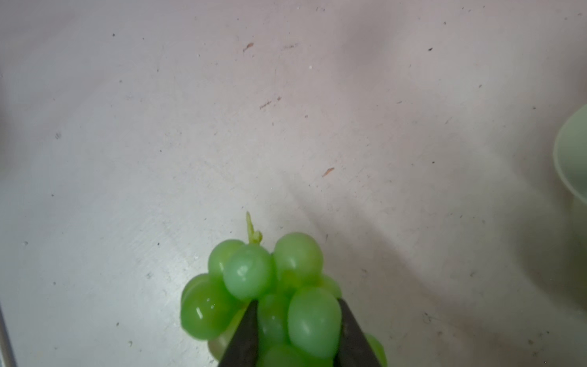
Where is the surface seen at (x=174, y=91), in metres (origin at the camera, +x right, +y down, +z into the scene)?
(-0.095, -0.069, 0.209)

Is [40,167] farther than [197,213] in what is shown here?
Yes

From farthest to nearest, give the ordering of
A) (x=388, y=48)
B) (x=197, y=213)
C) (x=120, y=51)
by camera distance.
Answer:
(x=120, y=51) > (x=388, y=48) > (x=197, y=213)

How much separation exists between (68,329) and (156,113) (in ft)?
0.466

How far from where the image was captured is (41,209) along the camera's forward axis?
19.2 cm

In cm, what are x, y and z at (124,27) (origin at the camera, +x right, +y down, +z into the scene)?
(-15.5, -13.4, 23.4)

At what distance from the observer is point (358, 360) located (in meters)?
0.069

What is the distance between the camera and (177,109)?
0.205 meters

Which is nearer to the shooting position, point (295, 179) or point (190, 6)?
point (295, 179)

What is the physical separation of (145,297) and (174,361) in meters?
0.038

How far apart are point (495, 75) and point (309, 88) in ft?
0.442

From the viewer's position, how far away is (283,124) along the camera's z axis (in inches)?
7.56

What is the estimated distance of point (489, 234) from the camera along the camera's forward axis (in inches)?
6.26

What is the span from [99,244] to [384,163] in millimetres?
197

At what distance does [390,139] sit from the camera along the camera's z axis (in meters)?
0.181

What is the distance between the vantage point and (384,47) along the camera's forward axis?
20.2cm

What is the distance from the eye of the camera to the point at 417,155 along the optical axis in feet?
0.577

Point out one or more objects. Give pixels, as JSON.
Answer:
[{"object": "grapes", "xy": [248, 271]}]
